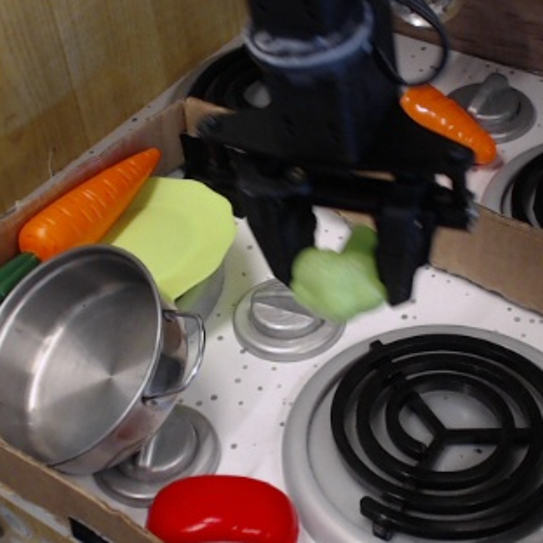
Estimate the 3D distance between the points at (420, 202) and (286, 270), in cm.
7.0
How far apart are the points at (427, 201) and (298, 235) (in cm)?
6.6
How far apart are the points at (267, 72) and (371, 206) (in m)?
0.068
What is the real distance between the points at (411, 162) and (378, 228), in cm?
2.7
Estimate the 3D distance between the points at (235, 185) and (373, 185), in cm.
4.9
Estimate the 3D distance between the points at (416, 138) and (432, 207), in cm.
2.4
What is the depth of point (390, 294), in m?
0.391
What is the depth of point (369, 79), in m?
0.347
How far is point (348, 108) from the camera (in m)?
0.336
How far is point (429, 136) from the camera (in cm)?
35.6
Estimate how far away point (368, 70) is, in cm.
34.4
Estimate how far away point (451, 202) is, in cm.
35.8
